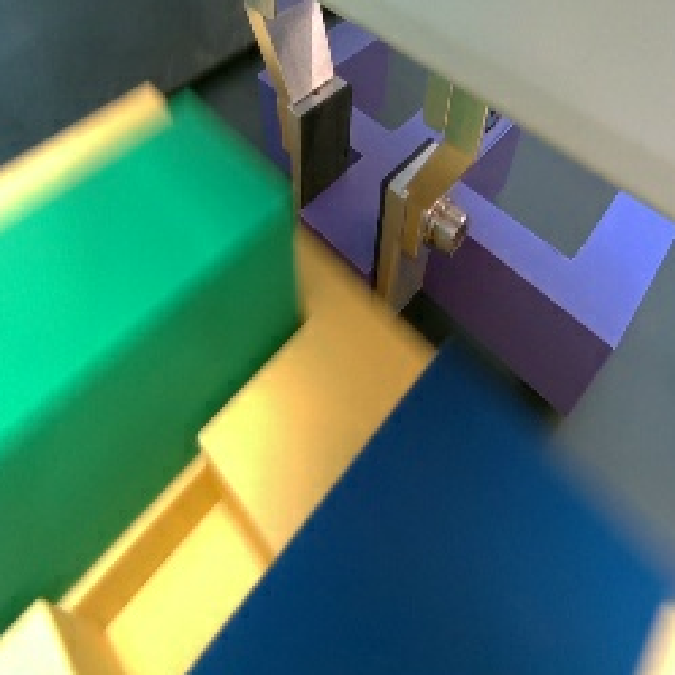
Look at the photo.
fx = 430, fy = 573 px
Operator: Please tell me the depth of the point at <147, 389> as seen from the camera.
Robot: 7.5 cm
Operator: What distance is the point at <543, 264> from the camera at?
Robot: 13.4 cm
Operator: Need depth of the point at <351, 210> from the camera.
Robot: 14.4 cm
Operator: Is the camera more than 3 cm away from the point at <291, 521>? Reply YES or NO.
Robot: YES
Operator: Figure out whether the point at <557, 229> or the point at <267, 519> is nearer the camera.
Robot: the point at <267, 519>
